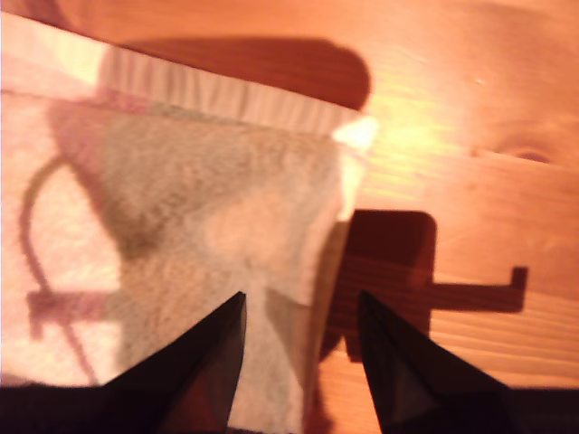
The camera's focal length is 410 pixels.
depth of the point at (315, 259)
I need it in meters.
About 0.158 meters.
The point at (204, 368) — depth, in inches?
About 3.5 inches.
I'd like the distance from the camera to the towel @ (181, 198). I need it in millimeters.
About 157 millimeters.
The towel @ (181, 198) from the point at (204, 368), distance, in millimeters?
About 82 millimeters.
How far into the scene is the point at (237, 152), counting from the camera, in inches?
About 5.9 inches.
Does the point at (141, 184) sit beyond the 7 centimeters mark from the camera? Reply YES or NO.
YES.
